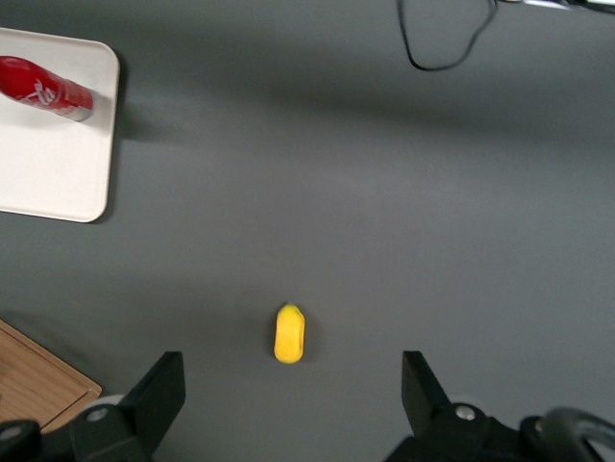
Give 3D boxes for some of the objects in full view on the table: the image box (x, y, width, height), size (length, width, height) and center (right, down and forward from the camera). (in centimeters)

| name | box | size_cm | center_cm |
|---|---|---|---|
| yellow oblong object | [274, 304, 31, 60] | [7.9, 4.1, 5.2] | [-2.6, 15.1, 55.8] |

